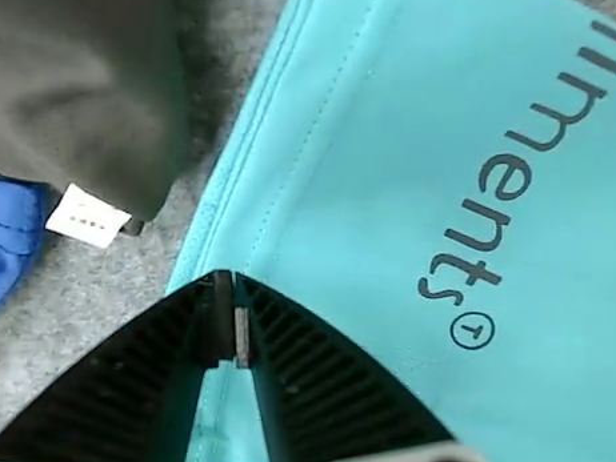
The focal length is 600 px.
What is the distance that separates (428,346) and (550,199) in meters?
0.05

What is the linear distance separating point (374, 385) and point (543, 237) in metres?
0.08

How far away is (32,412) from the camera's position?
0.09 meters

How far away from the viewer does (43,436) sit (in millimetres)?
83

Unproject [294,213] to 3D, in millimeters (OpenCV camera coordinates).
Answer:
(-3, -4, 149)

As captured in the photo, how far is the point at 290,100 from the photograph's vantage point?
13.5cm

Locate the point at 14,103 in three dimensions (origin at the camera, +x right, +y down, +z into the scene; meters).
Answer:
(-0.050, -0.022, 0.099)

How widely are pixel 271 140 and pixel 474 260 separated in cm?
6.1

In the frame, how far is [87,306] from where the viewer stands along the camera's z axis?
16.8 cm

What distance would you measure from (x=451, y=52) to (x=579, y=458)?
0.13 meters

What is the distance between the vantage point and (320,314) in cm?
16.2

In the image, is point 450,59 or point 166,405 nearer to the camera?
point 166,405

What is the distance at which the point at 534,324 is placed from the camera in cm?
16.9

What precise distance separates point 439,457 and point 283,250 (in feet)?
0.26

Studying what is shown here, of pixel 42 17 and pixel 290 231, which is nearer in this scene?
pixel 42 17

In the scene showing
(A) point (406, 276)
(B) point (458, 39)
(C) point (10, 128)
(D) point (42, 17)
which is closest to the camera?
(D) point (42, 17)

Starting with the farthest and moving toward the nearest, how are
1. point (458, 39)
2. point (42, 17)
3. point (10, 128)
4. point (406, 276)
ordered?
1. point (406, 276)
2. point (458, 39)
3. point (10, 128)
4. point (42, 17)

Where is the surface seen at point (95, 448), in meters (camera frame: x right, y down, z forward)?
(-0.029, 0.029, 0.082)

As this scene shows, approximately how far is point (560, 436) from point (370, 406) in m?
0.12

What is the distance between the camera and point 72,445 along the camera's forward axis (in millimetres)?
83

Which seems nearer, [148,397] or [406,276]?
[148,397]

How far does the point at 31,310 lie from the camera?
168 mm

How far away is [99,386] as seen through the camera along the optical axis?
3.68 inches
